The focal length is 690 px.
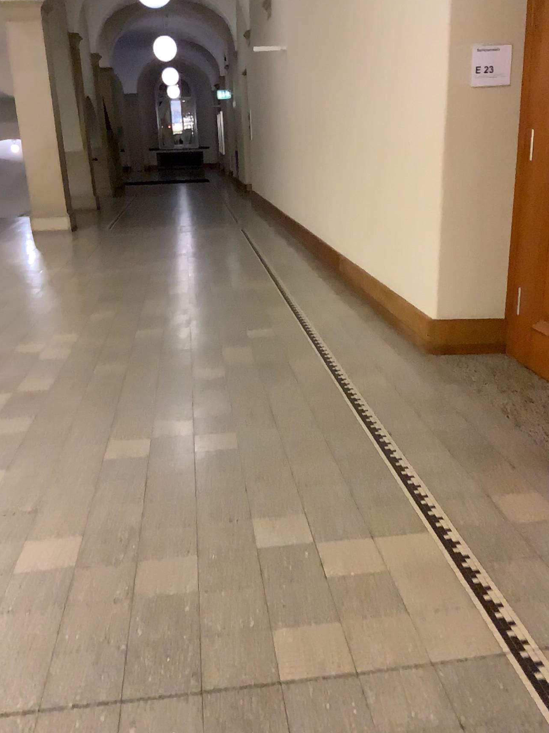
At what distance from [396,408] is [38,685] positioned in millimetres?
2177

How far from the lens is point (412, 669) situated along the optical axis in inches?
69.8

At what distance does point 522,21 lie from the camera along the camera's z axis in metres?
3.64

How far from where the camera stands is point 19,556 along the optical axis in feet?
7.58

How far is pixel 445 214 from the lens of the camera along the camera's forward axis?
4019 millimetres

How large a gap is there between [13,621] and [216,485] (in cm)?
97

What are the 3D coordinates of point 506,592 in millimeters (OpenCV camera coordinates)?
(694, 675, 2056)

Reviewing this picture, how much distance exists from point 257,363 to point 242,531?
1.87 meters

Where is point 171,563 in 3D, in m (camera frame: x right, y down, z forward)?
(-0.34, 0.65, 2.26)

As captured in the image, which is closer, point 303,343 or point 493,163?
point 493,163

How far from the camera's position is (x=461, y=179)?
155 inches

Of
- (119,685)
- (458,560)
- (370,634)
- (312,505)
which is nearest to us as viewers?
(119,685)

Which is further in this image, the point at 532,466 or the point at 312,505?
the point at 532,466

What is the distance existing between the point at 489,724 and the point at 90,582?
1.23 metres

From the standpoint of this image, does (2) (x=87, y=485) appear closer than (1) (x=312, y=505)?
No

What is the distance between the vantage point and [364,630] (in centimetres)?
192

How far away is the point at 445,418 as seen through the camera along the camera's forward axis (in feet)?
10.9

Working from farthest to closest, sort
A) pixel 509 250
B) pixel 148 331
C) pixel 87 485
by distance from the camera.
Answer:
pixel 148 331 → pixel 509 250 → pixel 87 485

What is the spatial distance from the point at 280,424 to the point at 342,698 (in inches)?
68.9

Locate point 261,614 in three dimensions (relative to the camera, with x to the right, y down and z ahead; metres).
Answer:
(-0.04, 0.72, 2.00)

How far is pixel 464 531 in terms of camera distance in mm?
2382

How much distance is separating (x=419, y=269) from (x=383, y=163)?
1041mm

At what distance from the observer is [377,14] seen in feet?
16.0
